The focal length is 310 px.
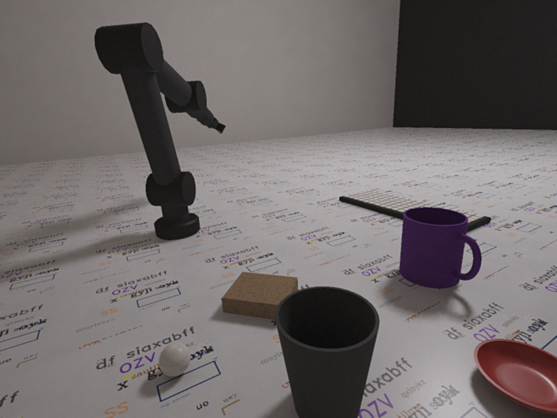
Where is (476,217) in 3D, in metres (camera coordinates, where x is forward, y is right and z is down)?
(0.694, 0.447, 0.018)

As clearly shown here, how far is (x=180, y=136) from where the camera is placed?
109.00 inches

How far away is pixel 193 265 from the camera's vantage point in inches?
22.67

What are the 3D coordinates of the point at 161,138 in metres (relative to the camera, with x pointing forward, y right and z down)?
(0.624, -0.237, -0.142)

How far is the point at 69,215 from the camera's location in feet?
3.036

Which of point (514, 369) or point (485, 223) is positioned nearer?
point (514, 369)

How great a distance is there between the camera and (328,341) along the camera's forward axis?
31.0 cm

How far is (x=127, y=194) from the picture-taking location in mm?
1147

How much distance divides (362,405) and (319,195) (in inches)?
29.60

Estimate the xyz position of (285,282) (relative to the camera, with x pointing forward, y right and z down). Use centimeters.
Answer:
(45.5, 1.1, 10.9)

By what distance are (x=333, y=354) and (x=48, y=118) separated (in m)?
2.799

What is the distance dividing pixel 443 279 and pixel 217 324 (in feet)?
1.095

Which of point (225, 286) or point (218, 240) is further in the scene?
point (218, 240)

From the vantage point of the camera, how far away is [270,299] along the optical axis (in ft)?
1.367

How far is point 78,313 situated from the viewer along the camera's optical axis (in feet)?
1.467

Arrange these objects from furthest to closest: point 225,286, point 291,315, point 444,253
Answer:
point 225,286 → point 444,253 → point 291,315

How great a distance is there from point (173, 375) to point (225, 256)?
0.296 m

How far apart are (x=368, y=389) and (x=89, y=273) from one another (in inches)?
20.15

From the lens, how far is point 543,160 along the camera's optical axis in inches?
54.05

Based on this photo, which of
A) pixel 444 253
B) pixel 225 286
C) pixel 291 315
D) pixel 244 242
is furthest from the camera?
pixel 244 242

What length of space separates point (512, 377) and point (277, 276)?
0.968 ft

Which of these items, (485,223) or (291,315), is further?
(485,223)

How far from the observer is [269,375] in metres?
0.325
